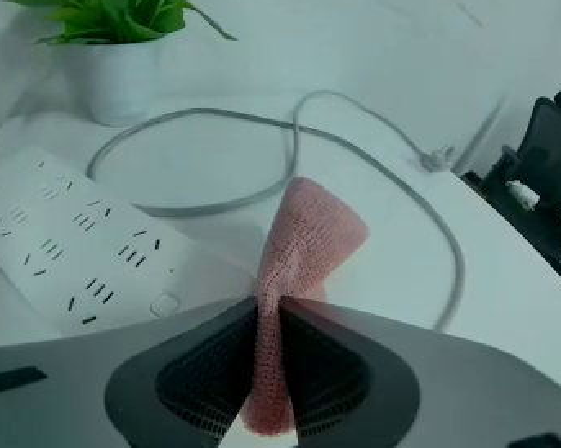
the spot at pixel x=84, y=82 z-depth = 23.9 cm.
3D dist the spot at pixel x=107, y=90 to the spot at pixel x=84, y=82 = 10.1 cm.
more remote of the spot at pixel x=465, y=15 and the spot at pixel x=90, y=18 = The spot at pixel x=465, y=15.
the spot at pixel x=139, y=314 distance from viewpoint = 11.3 cm.
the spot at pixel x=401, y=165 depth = 32.5 cm.
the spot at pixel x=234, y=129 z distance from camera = 29.0 cm.
